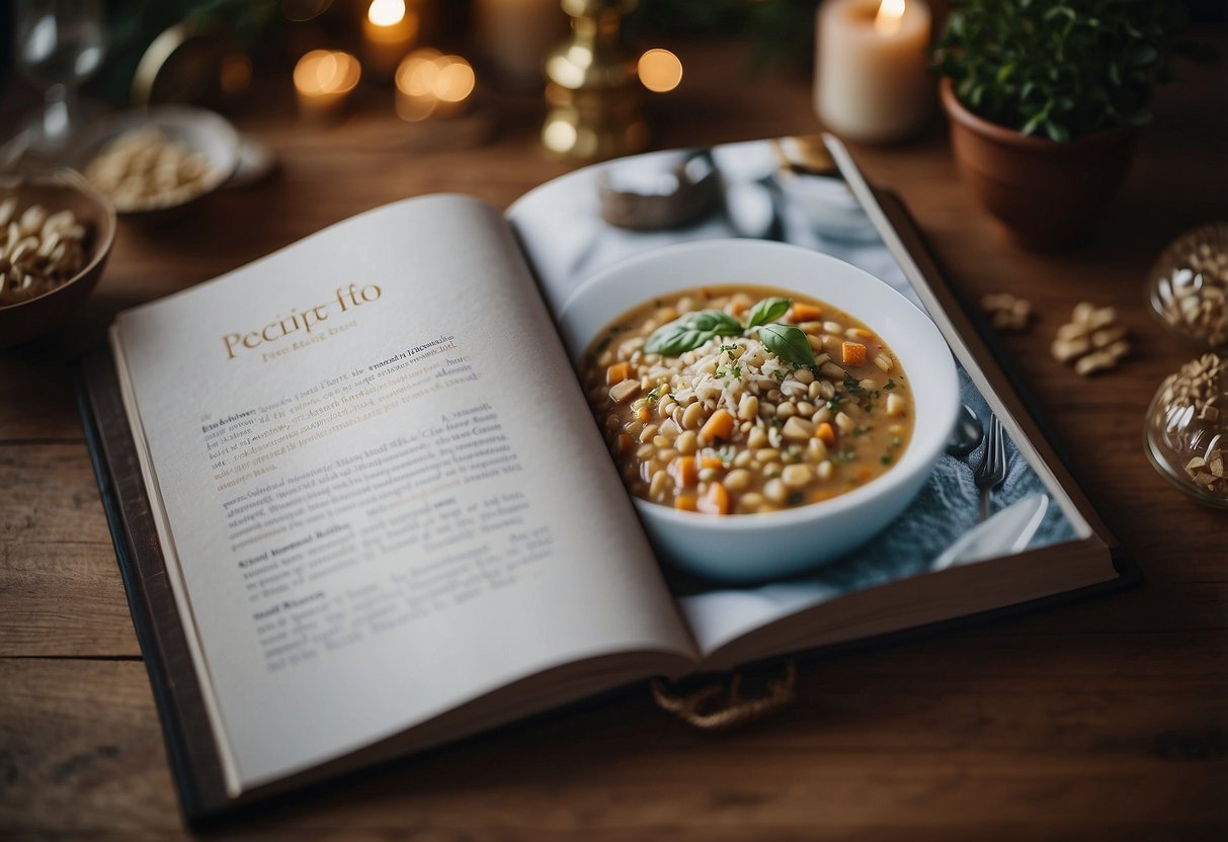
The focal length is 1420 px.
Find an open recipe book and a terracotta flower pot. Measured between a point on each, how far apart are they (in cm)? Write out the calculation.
Open recipe book: pixel (472, 488), depth ≈ 56.0 cm
Terracotta flower pot: pixel (1038, 174), depth ≈ 67.1 cm
Difference in the image plane ≈ 29.4 cm
Depth difference = 67.1 − 56.0 = 11.1 cm
Distance = √(difference in the image plane² + depth difference²) = √(29.4² + 11.1²) = 31.4 cm
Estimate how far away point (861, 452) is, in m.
0.582
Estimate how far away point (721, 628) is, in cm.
53.5
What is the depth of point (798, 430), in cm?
58.4
